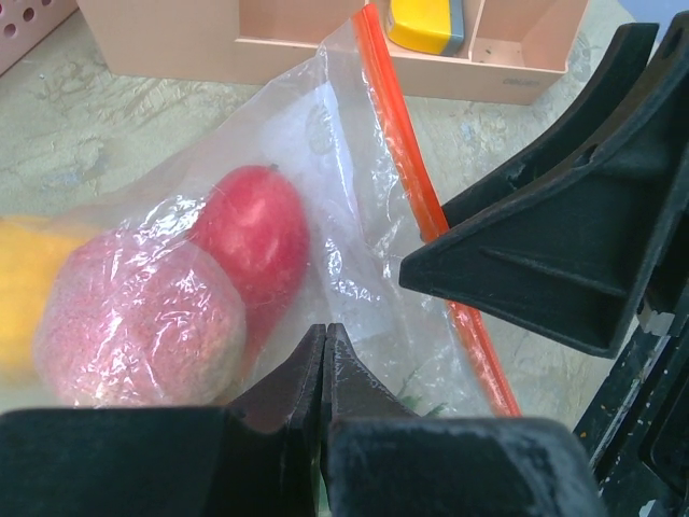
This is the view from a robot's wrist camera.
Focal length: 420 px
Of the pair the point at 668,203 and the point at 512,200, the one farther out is the point at 512,200.
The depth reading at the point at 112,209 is 242 mm.
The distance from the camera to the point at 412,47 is 297 mm.
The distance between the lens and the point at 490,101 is 342 mm.
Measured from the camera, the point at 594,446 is 299 mm away.
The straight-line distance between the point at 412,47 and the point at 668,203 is 233 mm.
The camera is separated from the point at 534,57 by 347 mm.
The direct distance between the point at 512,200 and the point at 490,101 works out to 239 mm.
